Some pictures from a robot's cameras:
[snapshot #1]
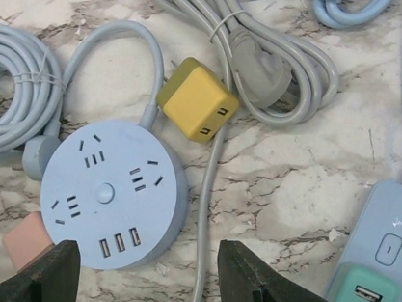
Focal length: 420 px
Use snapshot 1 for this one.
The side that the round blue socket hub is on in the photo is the left.
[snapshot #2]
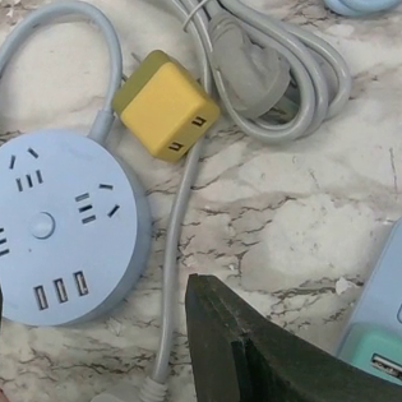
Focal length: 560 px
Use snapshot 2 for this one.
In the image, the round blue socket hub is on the left.
